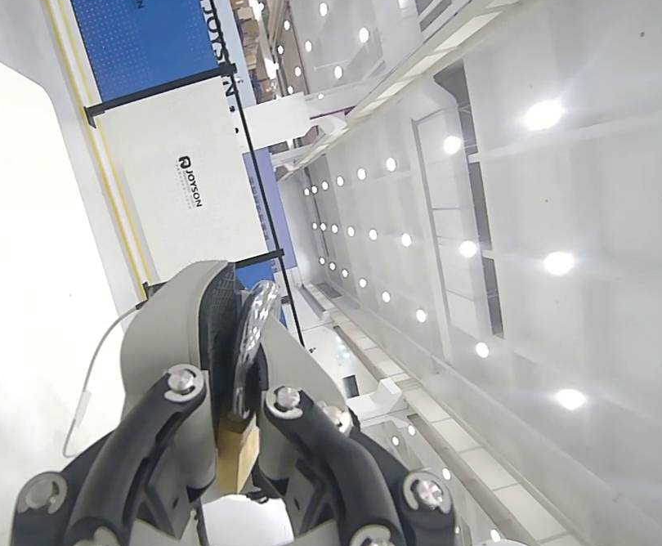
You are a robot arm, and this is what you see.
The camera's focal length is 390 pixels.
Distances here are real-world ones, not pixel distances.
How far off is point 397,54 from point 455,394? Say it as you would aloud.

Four hundred seventy-one centimetres

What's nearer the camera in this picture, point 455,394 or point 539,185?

Point 539,185

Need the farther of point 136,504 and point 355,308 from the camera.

Point 355,308

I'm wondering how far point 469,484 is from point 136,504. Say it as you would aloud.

Six hundred forty-one centimetres

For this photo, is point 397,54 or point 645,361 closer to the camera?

Point 645,361

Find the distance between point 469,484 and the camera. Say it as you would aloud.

Five hundred forty-nine centimetres

